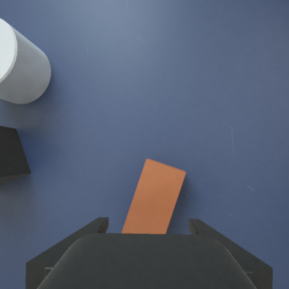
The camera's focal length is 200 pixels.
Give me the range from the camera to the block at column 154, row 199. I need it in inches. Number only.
6.3
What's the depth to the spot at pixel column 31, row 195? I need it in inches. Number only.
7.7
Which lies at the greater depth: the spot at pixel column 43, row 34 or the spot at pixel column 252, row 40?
spot at pixel column 43, row 34
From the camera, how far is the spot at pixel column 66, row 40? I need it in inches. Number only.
7.8
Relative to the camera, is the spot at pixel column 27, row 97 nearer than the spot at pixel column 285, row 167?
no
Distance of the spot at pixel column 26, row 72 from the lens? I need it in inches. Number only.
6.6
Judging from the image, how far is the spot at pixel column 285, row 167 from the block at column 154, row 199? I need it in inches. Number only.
4.4
